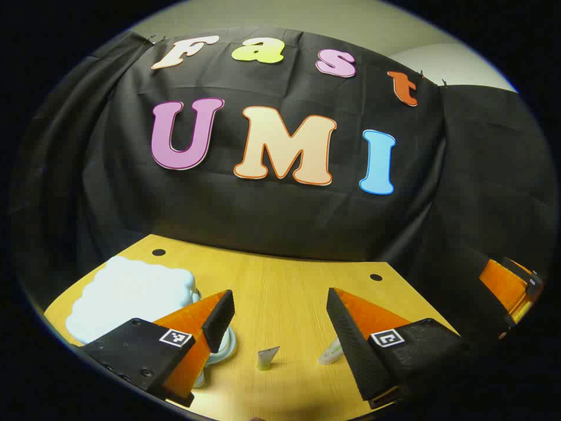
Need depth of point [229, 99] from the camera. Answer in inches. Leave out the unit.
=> 21.3
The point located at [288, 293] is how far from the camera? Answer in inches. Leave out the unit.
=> 19.3
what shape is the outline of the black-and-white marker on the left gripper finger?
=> square
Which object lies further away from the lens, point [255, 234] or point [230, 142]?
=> point [255, 234]
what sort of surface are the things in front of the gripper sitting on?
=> they're on a light yellowish wooden table.
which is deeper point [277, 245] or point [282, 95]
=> point [277, 245]
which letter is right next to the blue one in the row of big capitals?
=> the letter m
